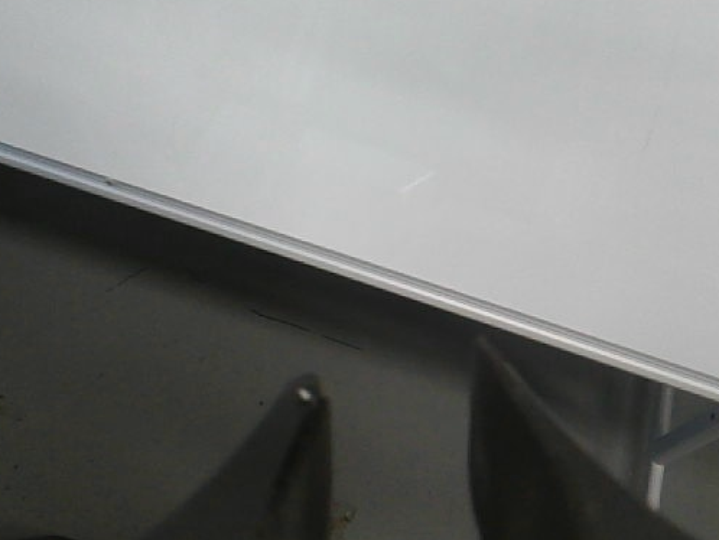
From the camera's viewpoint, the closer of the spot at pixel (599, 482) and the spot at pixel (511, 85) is the spot at pixel (599, 482).
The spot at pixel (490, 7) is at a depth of 15.4 in.
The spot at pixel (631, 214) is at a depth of 17.1 in.
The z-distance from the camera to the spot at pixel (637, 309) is 18.4 in.
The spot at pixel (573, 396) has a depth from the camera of 45.7 in.
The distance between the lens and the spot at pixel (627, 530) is 2.7 in.
